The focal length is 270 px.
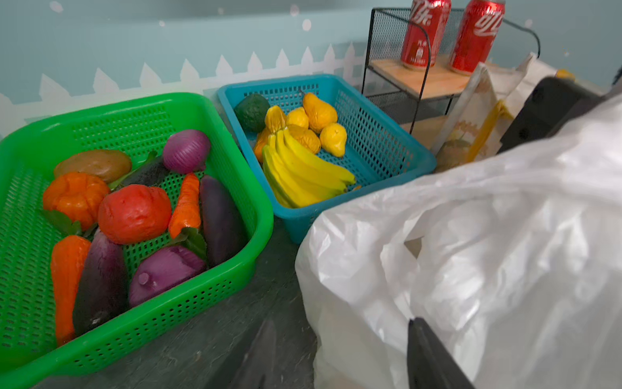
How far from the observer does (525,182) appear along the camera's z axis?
7.5cm

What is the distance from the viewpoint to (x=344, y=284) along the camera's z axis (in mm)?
136

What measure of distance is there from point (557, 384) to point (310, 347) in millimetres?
265

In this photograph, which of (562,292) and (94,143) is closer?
(562,292)

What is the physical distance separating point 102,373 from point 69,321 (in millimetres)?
60

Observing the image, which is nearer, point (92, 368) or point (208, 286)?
point (208, 286)

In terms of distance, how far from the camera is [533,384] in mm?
83

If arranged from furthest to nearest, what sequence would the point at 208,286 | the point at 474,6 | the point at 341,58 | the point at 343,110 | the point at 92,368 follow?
1. the point at 341,58
2. the point at 343,110
3. the point at 474,6
4. the point at 92,368
5. the point at 208,286

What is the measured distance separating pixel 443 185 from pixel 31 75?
0.548 meters

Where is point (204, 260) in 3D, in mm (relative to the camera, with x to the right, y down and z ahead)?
(-125, 74, 340)

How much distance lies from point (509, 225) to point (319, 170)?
390 millimetres

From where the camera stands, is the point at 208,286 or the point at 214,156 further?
the point at 214,156

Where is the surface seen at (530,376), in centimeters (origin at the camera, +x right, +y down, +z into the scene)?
(7.3, 5.7, 8.3)

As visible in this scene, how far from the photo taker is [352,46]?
621 millimetres

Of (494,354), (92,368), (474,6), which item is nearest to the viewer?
(494,354)

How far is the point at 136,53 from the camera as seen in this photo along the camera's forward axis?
0.441 meters

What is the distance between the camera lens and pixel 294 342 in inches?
12.38

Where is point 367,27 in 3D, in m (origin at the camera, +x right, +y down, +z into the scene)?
(0.137, -0.375, 0.611)

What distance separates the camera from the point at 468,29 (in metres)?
0.423

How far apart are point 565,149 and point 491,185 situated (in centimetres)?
2.2

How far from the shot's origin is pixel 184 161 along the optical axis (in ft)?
1.412

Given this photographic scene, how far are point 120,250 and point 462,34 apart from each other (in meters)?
0.607

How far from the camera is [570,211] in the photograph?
6.8 cm
